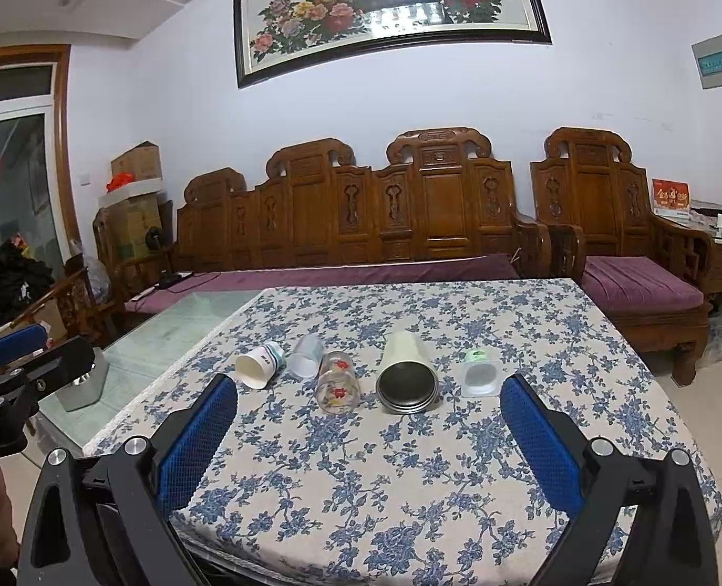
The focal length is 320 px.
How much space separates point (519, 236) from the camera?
4.280ft

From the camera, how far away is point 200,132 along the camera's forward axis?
5.912ft

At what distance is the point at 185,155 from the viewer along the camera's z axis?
1894 mm

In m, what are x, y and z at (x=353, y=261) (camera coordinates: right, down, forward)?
(-0.037, -0.163, 1.686)

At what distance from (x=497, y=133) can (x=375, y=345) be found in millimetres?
1325

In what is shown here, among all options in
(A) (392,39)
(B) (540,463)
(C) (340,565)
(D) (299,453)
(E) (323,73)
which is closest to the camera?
(B) (540,463)

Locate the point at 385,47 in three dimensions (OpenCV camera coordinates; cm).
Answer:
(12.5, -130.2, 135.3)

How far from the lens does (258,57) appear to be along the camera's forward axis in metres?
1.514

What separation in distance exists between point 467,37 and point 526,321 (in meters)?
1.506

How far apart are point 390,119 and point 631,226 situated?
138.5cm

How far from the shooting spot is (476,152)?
1.423 metres

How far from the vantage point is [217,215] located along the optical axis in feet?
6.232

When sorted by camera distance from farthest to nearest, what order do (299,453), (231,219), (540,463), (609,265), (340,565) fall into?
(231,219)
(609,265)
(299,453)
(340,565)
(540,463)

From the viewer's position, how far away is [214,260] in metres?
1.954

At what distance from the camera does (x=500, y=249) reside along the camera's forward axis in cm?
145.3

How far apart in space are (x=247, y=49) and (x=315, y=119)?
28.59 inches

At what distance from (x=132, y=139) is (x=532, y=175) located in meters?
2.920

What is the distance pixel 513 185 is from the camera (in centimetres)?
139.7

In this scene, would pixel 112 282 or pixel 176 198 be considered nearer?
pixel 112 282

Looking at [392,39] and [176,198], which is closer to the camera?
[392,39]

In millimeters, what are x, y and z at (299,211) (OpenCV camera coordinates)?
(-343, -451, 1732)

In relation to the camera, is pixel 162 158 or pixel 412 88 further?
pixel 162 158

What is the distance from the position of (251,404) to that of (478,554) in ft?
1.397
